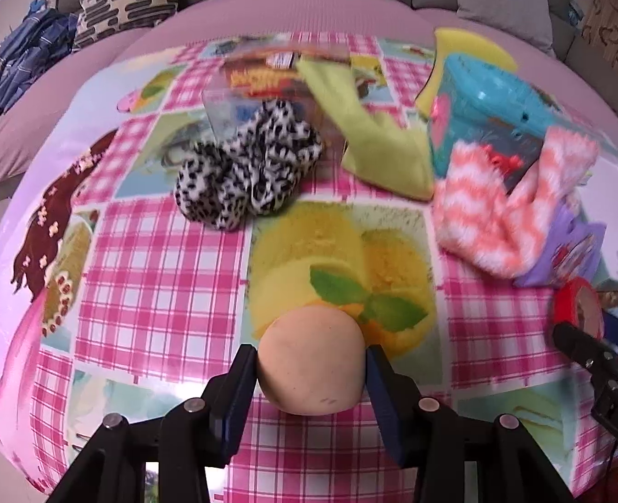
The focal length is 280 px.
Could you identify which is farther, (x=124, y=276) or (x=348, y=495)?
(x=124, y=276)

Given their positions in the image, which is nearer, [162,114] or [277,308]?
[277,308]

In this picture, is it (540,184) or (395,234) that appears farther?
(395,234)

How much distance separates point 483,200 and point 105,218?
0.260m

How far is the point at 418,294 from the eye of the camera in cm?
15.7

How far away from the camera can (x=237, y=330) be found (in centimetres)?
14.8

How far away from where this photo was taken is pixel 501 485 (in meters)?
0.037

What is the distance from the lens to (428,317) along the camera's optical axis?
151mm

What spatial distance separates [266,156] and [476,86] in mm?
138

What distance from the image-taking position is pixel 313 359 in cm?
10.2

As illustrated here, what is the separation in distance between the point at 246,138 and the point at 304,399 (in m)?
0.145

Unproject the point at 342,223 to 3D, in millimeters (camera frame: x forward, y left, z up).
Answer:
(178, -21, 18)

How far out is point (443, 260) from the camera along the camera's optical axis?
0.550 ft

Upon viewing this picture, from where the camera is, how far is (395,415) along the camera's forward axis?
2.68 inches

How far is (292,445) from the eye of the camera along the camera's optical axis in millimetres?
117

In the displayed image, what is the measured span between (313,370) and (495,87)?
0.193 metres

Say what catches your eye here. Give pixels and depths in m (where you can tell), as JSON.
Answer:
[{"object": "peach-coloured soft ball", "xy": [311, 361], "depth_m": 0.102}, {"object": "green cloth", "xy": [373, 138], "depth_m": 0.148}, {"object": "pink-and-white fuzzy sock", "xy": [506, 207]}, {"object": "checked table", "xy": [162, 267], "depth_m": 0.164}, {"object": "leopard-print scrunchie", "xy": [247, 173], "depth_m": 0.161}, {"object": "blue toy", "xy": [487, 106], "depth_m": 0.125}]

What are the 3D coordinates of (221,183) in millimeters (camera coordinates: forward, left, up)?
(151, 49, 39)
